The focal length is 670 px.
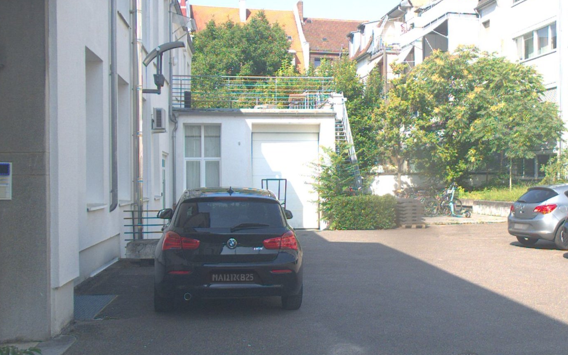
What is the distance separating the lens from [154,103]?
1878 centimetres

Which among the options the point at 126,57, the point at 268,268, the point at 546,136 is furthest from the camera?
the point at 546,136

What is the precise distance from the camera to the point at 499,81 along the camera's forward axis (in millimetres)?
30024

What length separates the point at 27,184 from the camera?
6428mm

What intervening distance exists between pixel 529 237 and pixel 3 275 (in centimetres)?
1309

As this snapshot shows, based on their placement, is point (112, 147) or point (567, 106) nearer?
point (112, 147)

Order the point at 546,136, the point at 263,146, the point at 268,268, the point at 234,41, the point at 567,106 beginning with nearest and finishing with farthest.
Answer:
the point at 268,268 < the point at 263,146 < the point at 546,136 < the point at 567,106 < the point at 234,41

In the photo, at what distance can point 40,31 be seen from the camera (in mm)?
6442

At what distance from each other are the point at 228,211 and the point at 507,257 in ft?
25.4

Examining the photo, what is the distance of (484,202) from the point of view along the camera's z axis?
27.6 m

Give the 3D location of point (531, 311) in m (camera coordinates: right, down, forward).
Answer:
(2.97, 1.54, 7.81)

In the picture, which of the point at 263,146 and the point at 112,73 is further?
the point at 263,146

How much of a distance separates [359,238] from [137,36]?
25.1 ft

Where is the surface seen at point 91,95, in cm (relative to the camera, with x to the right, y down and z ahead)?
(-330, -134, 1177)

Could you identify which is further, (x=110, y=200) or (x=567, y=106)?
(x=567, y=106)

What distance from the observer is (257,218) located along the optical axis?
7.89m

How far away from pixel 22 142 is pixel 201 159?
1741 centimetres

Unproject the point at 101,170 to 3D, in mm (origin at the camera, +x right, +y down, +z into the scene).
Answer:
(-3152, -112, 11809)

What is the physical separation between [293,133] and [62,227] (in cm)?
1794

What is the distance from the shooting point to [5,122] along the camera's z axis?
20.9ft

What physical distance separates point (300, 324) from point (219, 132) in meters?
17.1

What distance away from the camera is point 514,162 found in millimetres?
31684

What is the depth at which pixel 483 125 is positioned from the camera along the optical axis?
93.5ft
